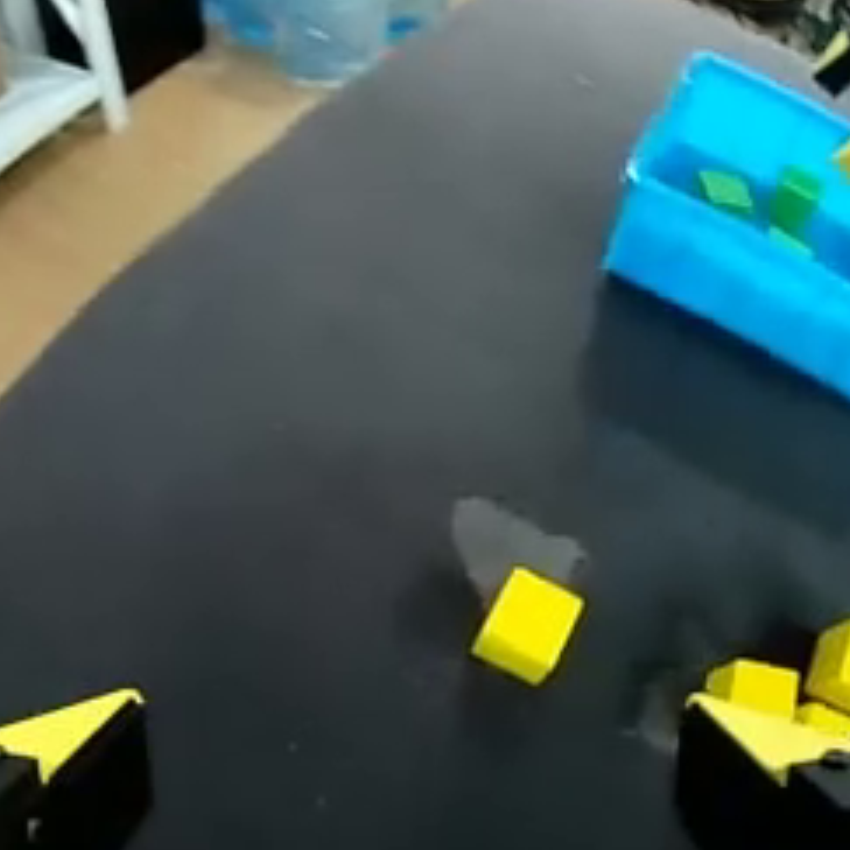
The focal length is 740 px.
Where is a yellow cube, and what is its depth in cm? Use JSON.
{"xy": [529, 624], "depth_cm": 26.5}
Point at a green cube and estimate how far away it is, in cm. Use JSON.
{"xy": [722, 187], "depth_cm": 39.0}
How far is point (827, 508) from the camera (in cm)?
32.9
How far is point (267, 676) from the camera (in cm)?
27.8
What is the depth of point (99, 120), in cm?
149.8
